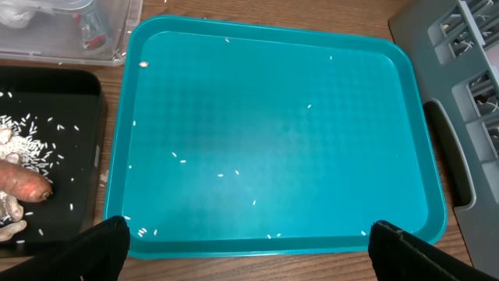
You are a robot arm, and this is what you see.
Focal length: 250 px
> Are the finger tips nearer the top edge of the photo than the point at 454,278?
Yes.
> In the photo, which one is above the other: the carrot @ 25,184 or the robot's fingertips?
The carrot @ 25,184 appears above the robot's fingertips in the photo.
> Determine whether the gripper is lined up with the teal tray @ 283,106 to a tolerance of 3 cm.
no
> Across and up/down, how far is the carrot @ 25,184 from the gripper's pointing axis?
To center the carrot @ 25,184 on the tool axis, the gripper moves 21.7 cm left and 7.2 cm down.
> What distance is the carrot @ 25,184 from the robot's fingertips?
The carrot @ 25,184 is located 26.2 cm from the end effector's fingertips.
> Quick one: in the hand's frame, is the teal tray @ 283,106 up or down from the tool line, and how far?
In the tool frame, the vertical correction needed to align with the teal tray @ 283,106 is 3.7 cm down.
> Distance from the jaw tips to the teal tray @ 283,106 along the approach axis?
For the fingertips to be even with the teal tray @ 283,106, the arm must advance 26.0 cm.
